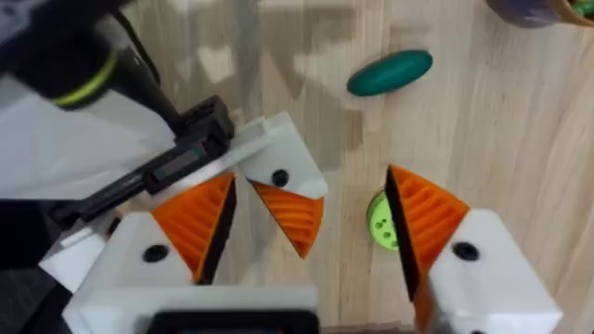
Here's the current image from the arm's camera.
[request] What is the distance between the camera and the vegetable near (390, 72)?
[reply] Roughly 34.4 cm.
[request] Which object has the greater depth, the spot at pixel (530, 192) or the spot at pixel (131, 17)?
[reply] The spot at pixel (530, 192).
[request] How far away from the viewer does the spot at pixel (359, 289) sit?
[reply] Roughly 48.0 cm.
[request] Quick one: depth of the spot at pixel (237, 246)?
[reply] Roughly 42.8 cm.
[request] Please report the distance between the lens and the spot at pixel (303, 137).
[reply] Roughly 38.7 cm.
